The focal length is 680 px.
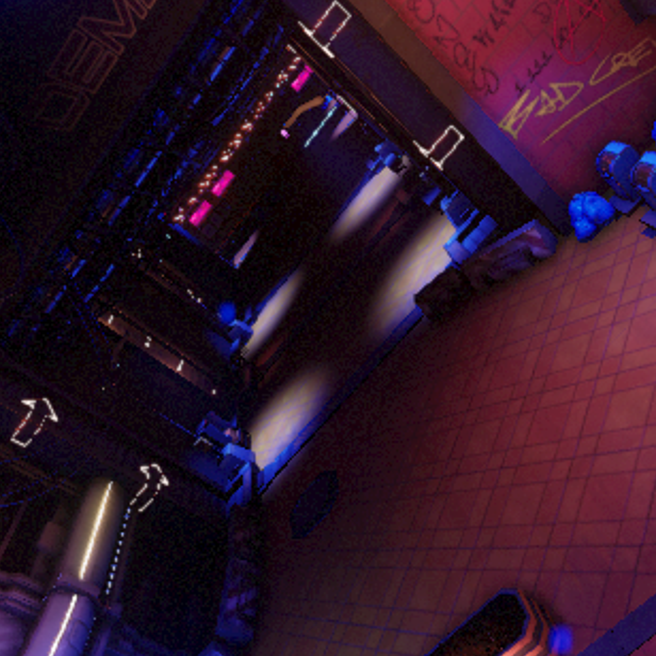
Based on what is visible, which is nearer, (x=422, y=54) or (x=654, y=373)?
(x=654, y=373)

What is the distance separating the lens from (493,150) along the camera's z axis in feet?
52.8

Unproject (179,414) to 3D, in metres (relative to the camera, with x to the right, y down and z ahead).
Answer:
(-5.77, 3.59, 27.18)

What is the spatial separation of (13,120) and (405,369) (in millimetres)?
11163

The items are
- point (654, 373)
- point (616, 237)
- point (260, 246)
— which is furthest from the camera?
point (260, 246)

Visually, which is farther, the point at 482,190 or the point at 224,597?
the point at 482,190

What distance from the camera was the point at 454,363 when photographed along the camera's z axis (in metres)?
17.4

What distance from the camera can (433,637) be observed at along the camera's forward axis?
11459mm

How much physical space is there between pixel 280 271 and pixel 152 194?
18.3m

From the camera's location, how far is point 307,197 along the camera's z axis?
4739 centimetres

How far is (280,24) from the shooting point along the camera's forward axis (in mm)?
21504

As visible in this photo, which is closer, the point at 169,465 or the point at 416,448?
the point at 416,448

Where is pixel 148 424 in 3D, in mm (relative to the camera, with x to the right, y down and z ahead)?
(-6422, 3666, 24814)

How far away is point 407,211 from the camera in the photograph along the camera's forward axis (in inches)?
1111

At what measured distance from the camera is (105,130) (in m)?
17.1

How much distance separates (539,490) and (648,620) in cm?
355

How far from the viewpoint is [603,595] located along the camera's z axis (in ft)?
30.4

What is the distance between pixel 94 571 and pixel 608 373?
1318 centimetres

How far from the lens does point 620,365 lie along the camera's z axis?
40.4 ft

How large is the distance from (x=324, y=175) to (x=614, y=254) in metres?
33.8

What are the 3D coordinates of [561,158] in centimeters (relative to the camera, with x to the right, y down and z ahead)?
(546, -376, 1646)

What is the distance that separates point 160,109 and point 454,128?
27.6 ft

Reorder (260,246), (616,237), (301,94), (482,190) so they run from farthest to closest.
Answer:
1. (301,94)
2. (260,246)
3. (482,190)
4. (616,237)
